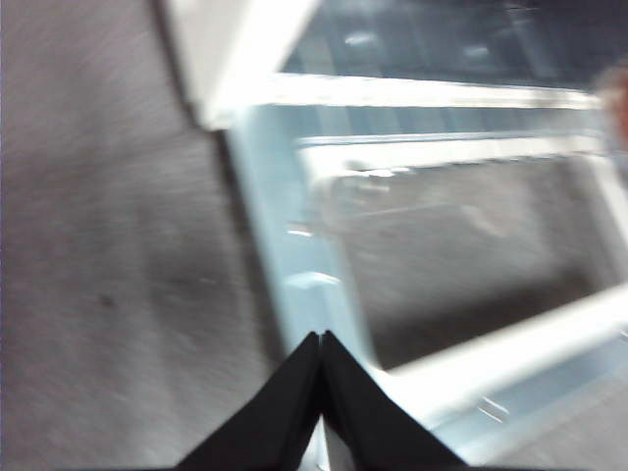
Between pixel (x=527, y=388) and pixel (x=419, y=276), the one lying at greater depth is pixel (x=419, y=276).
Between pixel (x=572, y=277) and pixel (x=89, y=196), the one lying at greater depth is pixel (x=572, y=277).
Pixel (x=117, y=428) sits 0.17 meters from the camera.
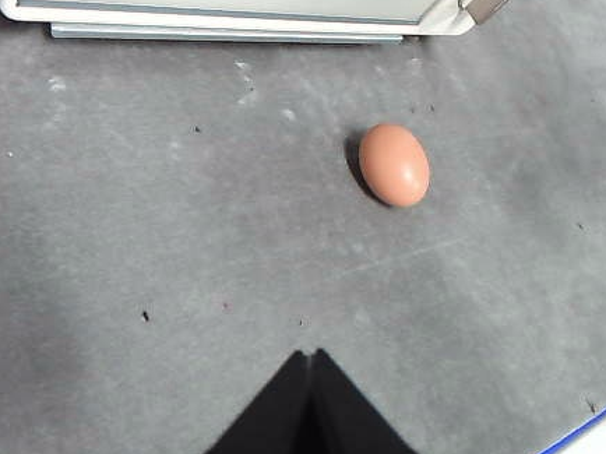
Between pixel (x=204, y=288) and pixel (x=256, y=78), the one lying at greater depth is pixel (x=256, y=78).
Between pixel (x=154, y=113) and pixel (x=337, y=157), the one lying at greater depth is pixel (x=337, y=157).
Pixel (x=274, y=179) sits 0.39 meters from the camera.
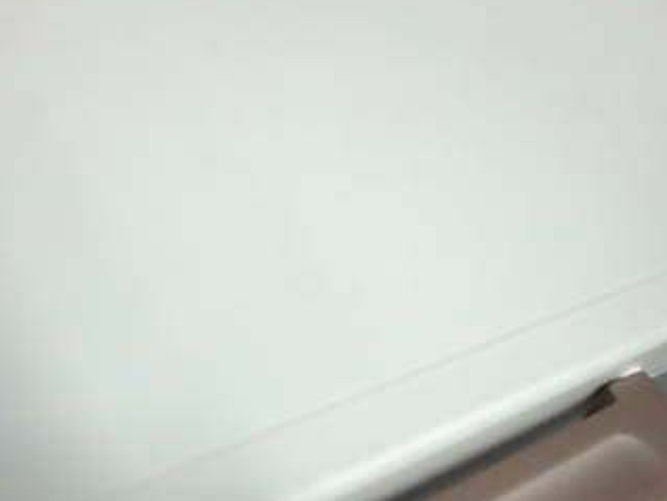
Between pixel (x=236, y=129) and pixel (x=17, y=390), the one lying at greater depth is pixel (x=236, y=129).
Between pixel (x=310, y=409) and pixel (x=451, y=7), the one lying at greater depth is pixel (x=451, y=7).
Pixel (x=522, y=495) sits 0.16 meters from the camera.
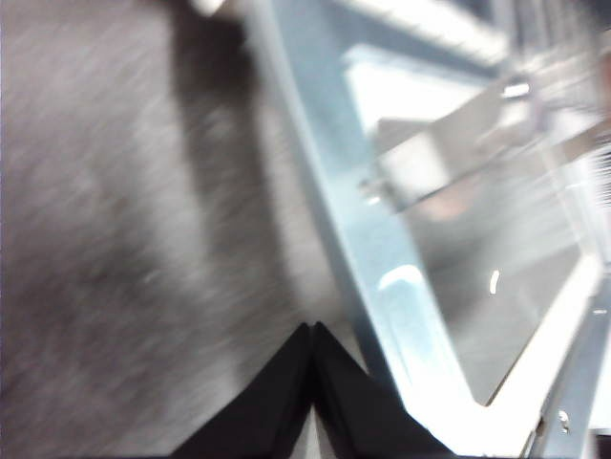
Between pixel (x=309, y=390) and pixel (x=184, y=283), the one lying at greater depth is pixel (x=184, y=283).
Between pixel (x=409, y=403) and pixel (x=86, y=37), the one lying at greater depth is pixel (x=409, y=403).
Pixel (x=182, y=49) sits 0.14 meters from the camera.
